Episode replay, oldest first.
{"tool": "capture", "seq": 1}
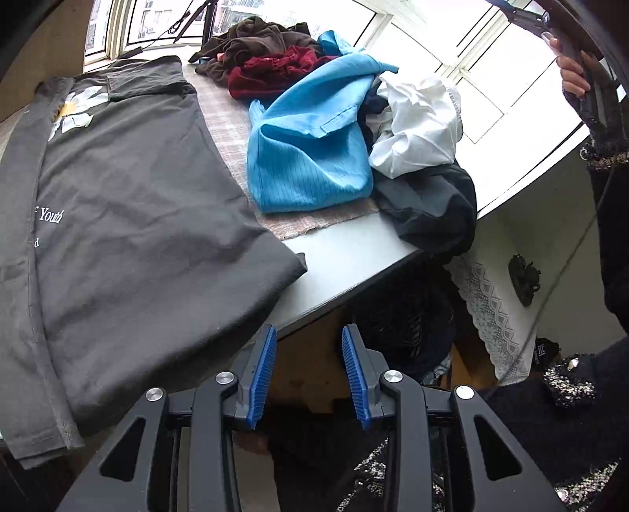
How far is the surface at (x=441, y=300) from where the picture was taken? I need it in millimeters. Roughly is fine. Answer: about 788 millimetres
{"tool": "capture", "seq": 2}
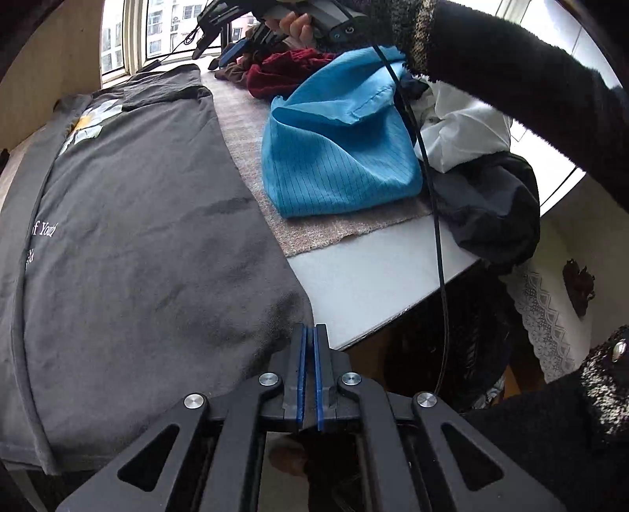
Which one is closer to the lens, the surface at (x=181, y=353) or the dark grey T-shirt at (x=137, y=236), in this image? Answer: the surface at (x=181, y=353)
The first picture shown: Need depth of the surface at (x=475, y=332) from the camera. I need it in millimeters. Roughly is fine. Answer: about 829 millimetres
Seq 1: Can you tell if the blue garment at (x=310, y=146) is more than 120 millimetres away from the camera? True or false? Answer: true
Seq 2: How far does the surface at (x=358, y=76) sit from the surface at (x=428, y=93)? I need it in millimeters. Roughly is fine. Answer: about 92 millimetres
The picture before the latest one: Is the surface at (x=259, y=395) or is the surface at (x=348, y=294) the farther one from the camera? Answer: the surface at (x=348, y=294)
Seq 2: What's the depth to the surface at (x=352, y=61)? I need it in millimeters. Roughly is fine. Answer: about 201 millimetres
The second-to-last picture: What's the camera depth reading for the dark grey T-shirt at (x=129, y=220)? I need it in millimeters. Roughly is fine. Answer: about 172 millimetres
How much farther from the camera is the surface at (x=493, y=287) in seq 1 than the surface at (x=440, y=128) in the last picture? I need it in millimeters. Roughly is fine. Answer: 498 millimetres
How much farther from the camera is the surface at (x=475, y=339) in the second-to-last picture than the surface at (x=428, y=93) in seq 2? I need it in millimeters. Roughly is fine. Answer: 618 millimetres
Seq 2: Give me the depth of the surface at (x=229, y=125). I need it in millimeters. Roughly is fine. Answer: about 261 millimetres
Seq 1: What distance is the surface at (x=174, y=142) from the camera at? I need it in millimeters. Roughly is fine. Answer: about 231 millimetres
